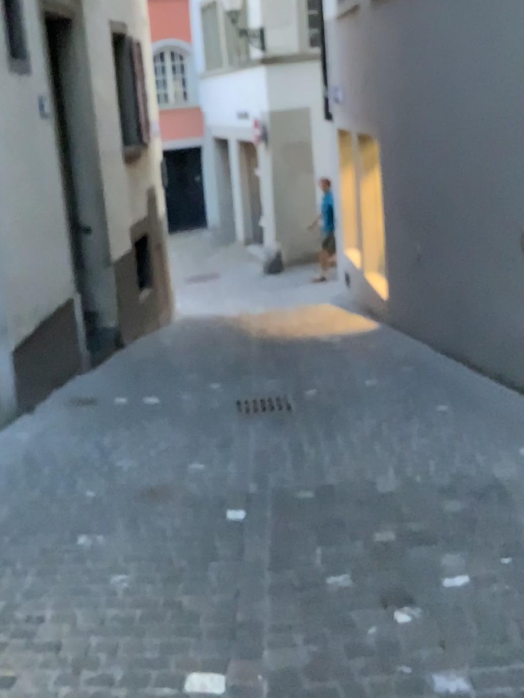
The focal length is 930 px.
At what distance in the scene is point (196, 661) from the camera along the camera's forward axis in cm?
279

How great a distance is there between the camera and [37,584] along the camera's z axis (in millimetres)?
3380

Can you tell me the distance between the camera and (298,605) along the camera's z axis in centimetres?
314

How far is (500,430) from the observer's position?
5020 millimetres

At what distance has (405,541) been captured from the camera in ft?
11.9

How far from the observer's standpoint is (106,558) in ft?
11.8

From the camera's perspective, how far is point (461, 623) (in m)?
2.92

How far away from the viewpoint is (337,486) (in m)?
4.39

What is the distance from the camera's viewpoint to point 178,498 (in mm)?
4298
